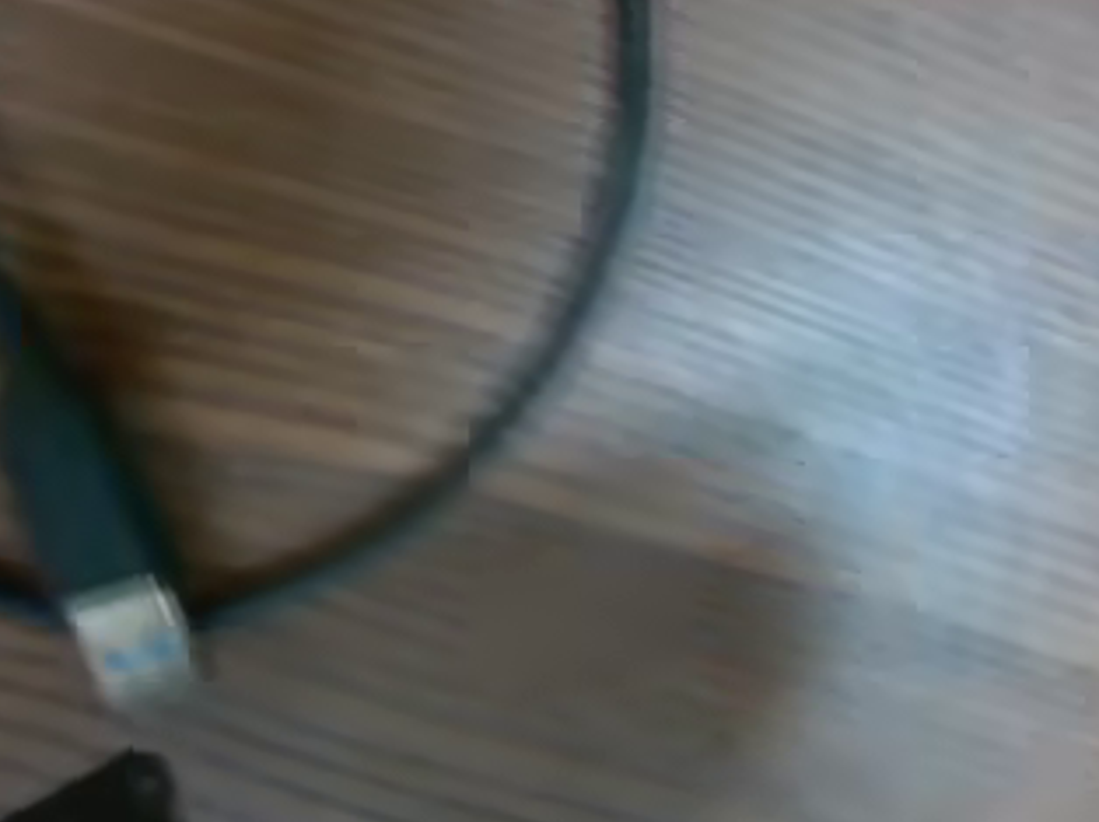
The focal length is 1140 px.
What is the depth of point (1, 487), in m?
0.138
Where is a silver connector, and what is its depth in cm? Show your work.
Position in the image: (127, 624)
Endpoints: (85, 660), (188, 626)
Size in pixels = √((188 − 85)² + (660 − 626)²) = 108 px
Real size ≈ 1.4 cm
Depth = focal length × real size / size in pixels = 1140 × 1.4 / 108 = 14.8 cm
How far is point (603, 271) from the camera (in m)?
0.146
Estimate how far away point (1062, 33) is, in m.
0.152
